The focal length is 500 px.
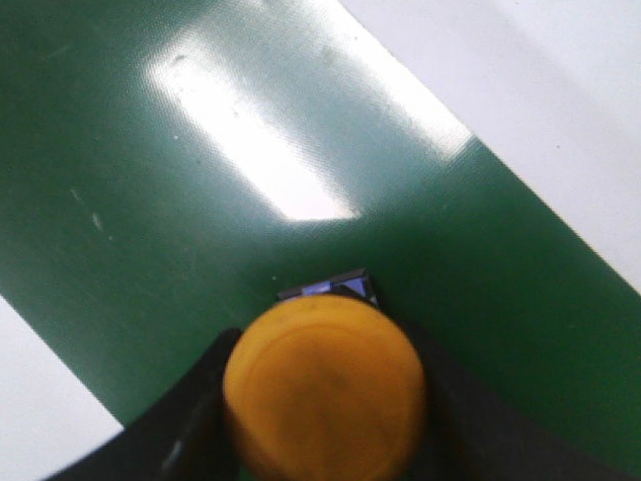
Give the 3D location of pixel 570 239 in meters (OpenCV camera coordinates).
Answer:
(0.080, 0.000, 0.161)

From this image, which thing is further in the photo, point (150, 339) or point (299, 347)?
point (150, 339)

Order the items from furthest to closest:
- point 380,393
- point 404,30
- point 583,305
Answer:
1. point 404,30
2. point 583,305
3. point 380,393

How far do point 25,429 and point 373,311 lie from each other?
0.218 meters

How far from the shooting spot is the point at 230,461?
0.321ft

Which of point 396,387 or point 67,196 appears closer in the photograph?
point 396,387

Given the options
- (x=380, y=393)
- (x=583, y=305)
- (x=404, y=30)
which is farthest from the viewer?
(x=404, y=30)

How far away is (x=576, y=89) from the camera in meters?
0.234

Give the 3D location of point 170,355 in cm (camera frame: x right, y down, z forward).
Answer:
(-4.9, 3.8, 16.5)

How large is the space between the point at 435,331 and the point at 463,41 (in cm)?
14.7

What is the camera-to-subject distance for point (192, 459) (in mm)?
74

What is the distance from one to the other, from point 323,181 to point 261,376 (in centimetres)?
8.7

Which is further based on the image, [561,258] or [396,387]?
[561,258]

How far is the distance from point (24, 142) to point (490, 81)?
196 millimetres

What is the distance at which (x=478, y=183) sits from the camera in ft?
0.532

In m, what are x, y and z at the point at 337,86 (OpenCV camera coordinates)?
(0.006, -0.051, 0.165)

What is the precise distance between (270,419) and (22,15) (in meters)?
0.164

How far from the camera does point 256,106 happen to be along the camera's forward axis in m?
0.166

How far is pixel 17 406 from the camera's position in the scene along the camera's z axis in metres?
0.238

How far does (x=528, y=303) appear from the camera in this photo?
0.531 feet

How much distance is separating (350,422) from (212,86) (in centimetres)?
12.2

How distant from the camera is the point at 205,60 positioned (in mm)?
166

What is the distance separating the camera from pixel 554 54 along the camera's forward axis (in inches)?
9.24
